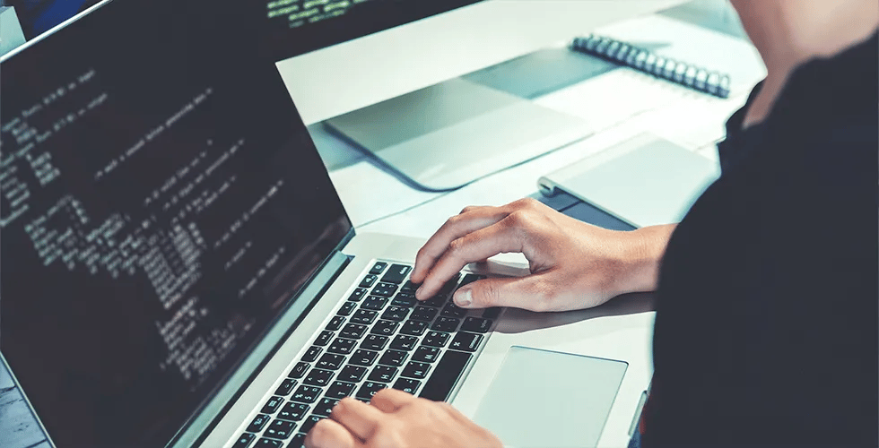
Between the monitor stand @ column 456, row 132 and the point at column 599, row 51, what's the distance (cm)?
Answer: 18.8 centimetres or so.
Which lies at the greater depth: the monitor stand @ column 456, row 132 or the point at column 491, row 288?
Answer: The monitor stand @ column 456, row 132 is further.
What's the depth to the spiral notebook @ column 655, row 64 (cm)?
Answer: Estimated at 105.3 centimetres.
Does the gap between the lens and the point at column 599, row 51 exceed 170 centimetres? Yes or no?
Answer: No
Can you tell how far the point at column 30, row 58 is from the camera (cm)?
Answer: 66.9 centimetres from the camera.
